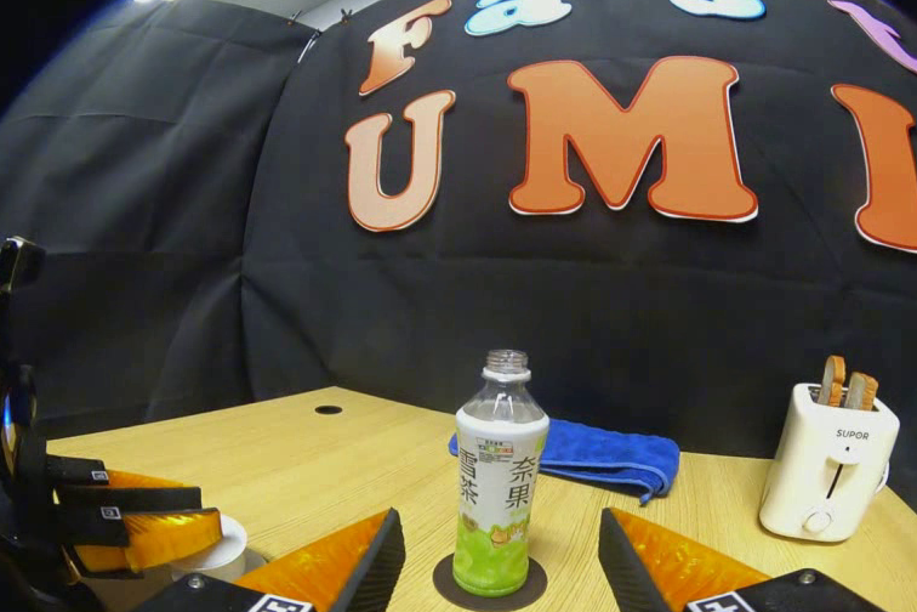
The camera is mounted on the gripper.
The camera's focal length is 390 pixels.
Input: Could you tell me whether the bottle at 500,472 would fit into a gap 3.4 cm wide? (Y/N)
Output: N
